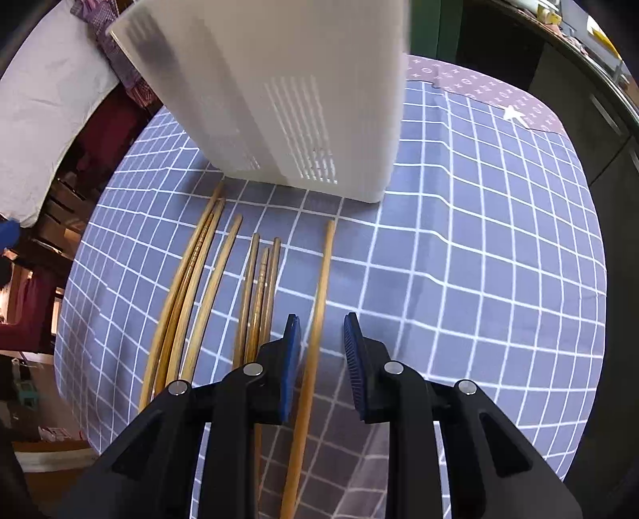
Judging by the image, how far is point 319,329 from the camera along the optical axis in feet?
0.450

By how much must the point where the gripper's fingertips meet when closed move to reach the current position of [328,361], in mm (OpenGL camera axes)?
(5, -19, -2)

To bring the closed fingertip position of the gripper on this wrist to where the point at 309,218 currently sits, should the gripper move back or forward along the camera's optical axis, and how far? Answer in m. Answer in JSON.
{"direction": "forward", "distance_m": 0.031}

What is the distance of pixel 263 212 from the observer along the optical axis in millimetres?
169

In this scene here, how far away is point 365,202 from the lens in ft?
0.511

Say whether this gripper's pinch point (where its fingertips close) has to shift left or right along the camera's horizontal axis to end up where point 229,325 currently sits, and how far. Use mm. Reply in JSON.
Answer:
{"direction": "left", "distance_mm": 58}

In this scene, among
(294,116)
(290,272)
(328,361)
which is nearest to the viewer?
(294,116)

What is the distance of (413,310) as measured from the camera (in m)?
0.130

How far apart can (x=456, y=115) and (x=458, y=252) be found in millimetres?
142

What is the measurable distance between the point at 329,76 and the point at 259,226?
11.3cm

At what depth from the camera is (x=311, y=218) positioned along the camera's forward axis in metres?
0.160

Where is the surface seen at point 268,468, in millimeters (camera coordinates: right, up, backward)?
(-31, -130, -113)

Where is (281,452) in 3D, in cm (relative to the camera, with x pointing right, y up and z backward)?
(-2.2, -11.5, -11.7)

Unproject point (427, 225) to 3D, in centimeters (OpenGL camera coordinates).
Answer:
(7.0, 2.4, -14.4)

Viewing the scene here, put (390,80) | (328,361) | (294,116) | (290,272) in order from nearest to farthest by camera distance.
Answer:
(390,80) < (294,116) < (328,361) < (290,272)

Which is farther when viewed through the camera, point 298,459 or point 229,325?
point 229,325

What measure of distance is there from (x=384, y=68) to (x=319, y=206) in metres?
0.106

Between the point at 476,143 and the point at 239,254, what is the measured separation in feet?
0.702

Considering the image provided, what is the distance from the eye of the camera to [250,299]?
151 millimetres

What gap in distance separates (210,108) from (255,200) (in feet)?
0.263

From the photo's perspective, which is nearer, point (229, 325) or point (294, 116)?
point (294, 116)

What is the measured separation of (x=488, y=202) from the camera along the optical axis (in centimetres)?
14.3

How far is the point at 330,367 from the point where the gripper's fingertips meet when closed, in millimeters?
23

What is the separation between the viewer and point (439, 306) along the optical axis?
12.9 cm

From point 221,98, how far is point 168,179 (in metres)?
0.152

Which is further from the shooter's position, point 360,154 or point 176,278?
point 176,278

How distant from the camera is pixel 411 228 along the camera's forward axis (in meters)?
0.145
